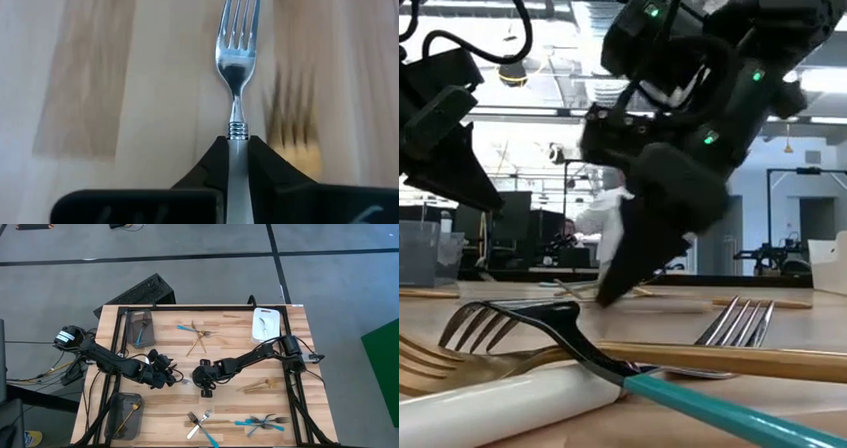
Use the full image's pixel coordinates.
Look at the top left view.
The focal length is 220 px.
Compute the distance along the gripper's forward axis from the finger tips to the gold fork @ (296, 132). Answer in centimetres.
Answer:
1.2 centimetres
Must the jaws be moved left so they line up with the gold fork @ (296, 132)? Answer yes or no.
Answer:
No
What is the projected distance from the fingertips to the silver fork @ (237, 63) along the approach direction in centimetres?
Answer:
3.4 centimetres
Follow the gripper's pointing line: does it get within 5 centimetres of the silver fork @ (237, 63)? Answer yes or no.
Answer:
Yes
